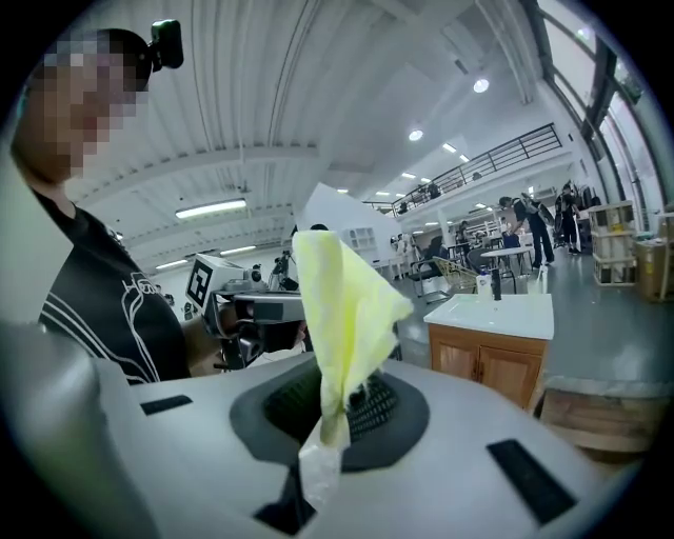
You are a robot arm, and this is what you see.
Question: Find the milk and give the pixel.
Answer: can't see any milk

